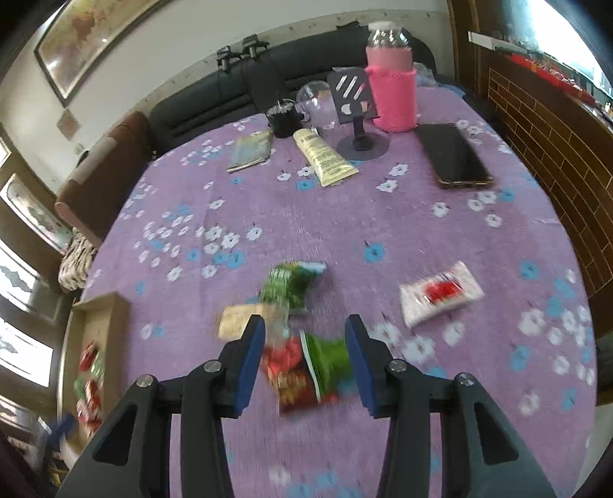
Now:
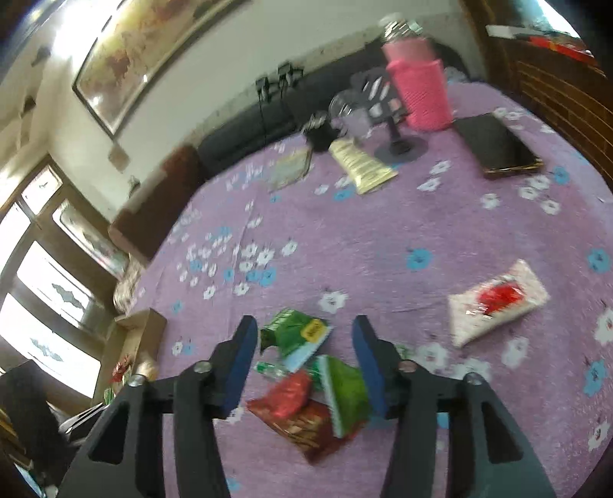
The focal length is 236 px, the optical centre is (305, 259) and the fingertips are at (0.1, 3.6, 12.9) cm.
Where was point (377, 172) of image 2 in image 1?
[340, 168]
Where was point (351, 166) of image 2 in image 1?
[315, 158]
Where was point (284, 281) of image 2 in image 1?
[252, 265]
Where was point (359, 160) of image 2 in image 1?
[324, 153]
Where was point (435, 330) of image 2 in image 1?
[389, 312]
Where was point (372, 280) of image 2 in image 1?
[334, 267]
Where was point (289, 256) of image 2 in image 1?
[254, 241]
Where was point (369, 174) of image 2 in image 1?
[333, 168]
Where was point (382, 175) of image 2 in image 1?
[345, 170]
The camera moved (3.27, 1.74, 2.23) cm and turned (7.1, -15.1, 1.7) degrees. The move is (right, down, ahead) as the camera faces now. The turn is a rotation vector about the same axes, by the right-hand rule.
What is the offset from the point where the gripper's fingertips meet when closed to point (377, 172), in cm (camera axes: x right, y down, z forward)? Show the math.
Match in image 1: (340, 168)
Lens distortion: too large to triangulate
Estimated depth: about 26.3 cm
Right of the camera: about 8.7 cm
Down from the camera: about -10.5 cm
Offset = (right, down, depth) - fingertips = (8.7, -10.5, 26.3) - (0.1, 3.6, 12.9) = (8.6, -14.1, 13.4) cm
Between the fingers? no
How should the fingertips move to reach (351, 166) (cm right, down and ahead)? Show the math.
Match in image 1: (315, 158)
Lens distortion: too large to triangulate
Estimated depth: about 29.0 cm
Right of the camera: about 6.0 cm
Down from the camera: about -12.2 cm
Offset = (right, down, depth) - fingertips = (6.0, -12.2, 29.0) - (0.1, 3.6, 12.9) = (5.9, -15.8, 16.1) cm
Between the fingers? no
